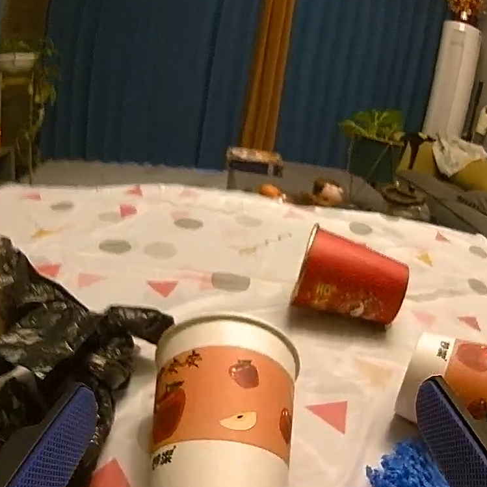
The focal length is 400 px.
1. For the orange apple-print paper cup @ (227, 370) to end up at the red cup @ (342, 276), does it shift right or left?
right
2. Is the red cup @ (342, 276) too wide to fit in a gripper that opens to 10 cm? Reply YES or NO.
NO
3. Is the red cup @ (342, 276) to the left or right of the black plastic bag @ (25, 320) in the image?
right
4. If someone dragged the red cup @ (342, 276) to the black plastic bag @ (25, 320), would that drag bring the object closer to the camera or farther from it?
closer
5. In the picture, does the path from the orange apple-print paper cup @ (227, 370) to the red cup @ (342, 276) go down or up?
up
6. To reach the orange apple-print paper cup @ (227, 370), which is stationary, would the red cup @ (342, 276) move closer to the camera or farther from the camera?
closer
